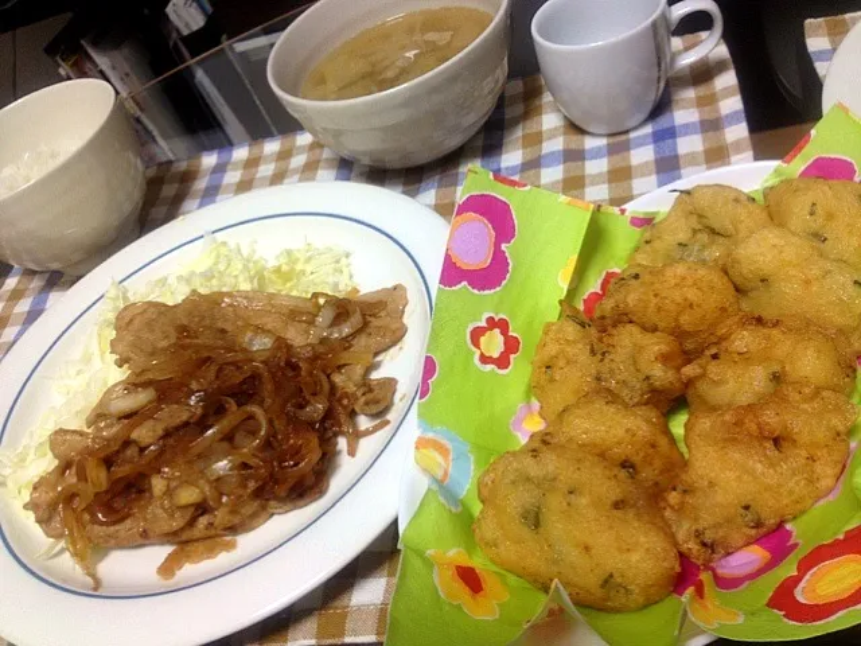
| object length the soup broth @ 394,53 (centimetres) | 11.1 |
| longest extent of the fried tofu nugget @ 575,528 (centimetres) | 7.9 |
